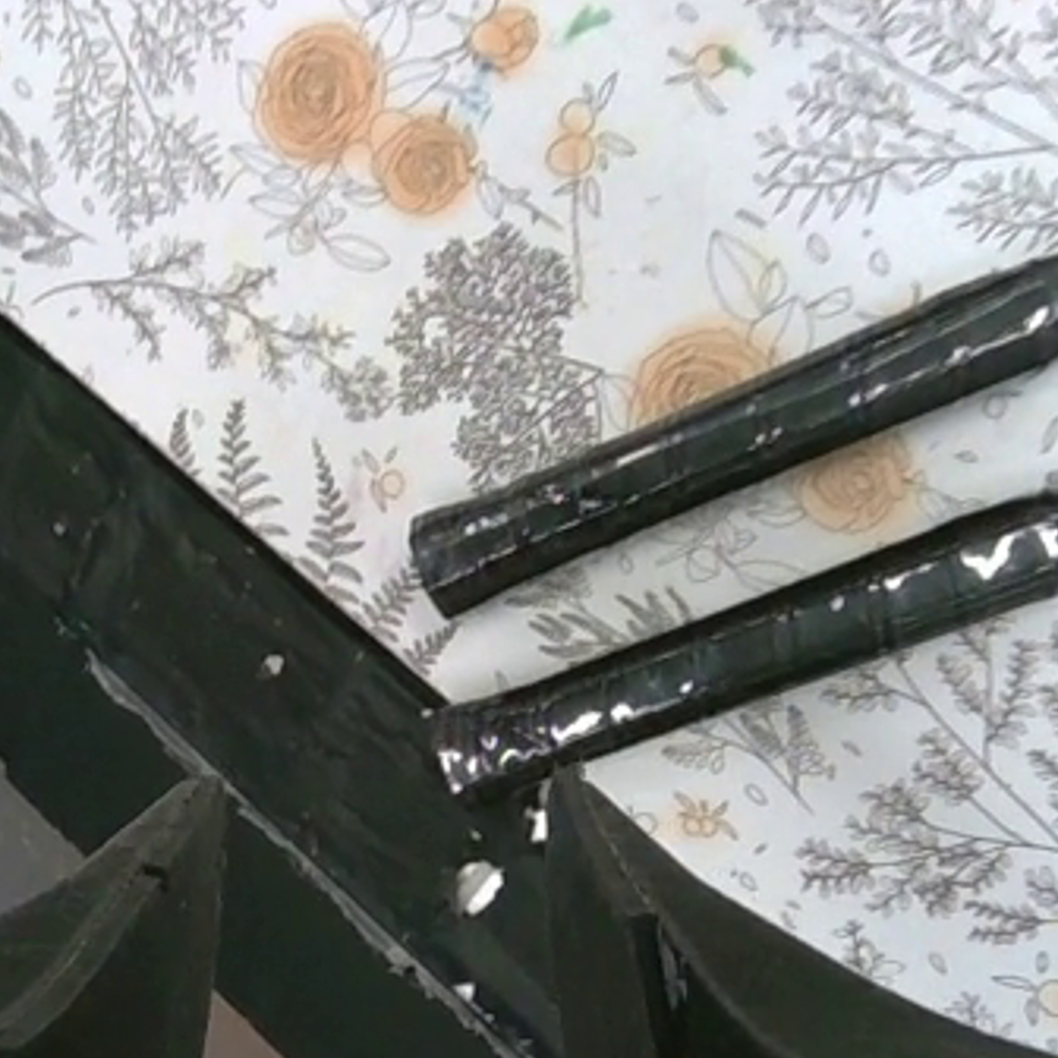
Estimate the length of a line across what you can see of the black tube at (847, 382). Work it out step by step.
Actual size ≈ 2.2 cm
Opposite edges: (832, 345), (868, 432)
Apparent size = √((868 - 832)² + (432 - 345)²) = 94 px
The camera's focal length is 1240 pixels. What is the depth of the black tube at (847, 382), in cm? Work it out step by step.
Depth = focal length · actual size / apparent size = 1240 · 2.2 / 94 = 29.0 cm
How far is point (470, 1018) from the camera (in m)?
0.360
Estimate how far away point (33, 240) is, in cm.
40.0
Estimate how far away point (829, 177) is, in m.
0.310
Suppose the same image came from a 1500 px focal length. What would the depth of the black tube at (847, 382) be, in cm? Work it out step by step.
Depth = focal length · actual size / apparent size = 1500 · 2.2 / 94 = 35.1 cm
